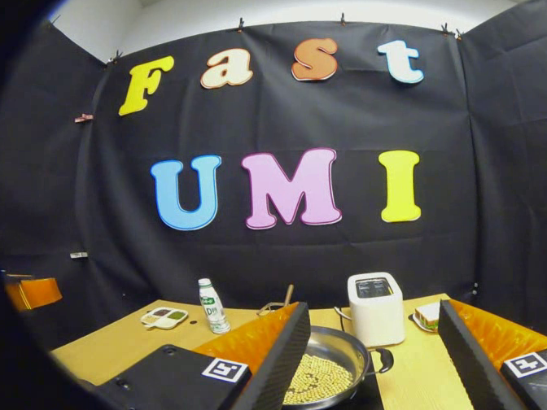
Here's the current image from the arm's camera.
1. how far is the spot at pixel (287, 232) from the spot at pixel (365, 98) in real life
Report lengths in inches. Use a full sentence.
The spot at pixel (365, 98) and the spot at pixel (287, 232) sit about 27.1 in from each other.
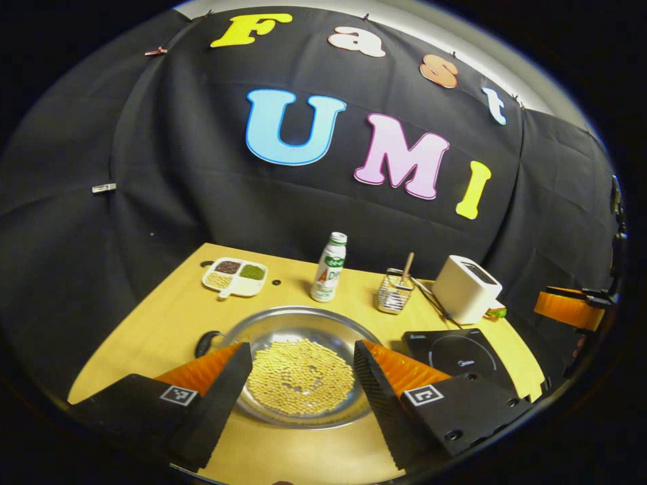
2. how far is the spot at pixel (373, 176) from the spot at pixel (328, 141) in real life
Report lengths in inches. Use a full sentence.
The spot at pixel (328, 141) and the spot at pixel (373, 176) sit about 8.1 in from each other.
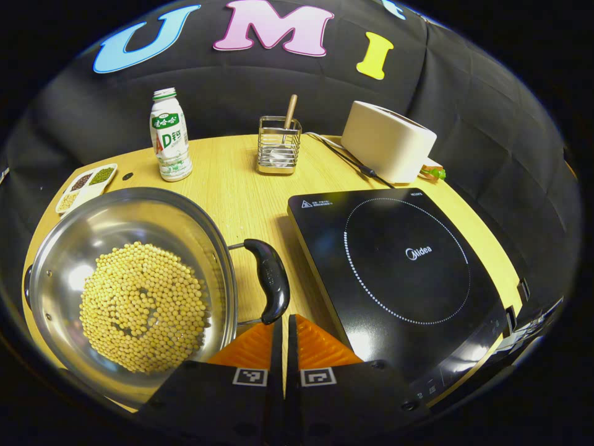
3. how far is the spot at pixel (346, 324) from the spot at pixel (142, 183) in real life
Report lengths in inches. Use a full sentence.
The spot at pixel (142, 183) and the spot at pixel (346, 324) sit about 17.0 in from each other.
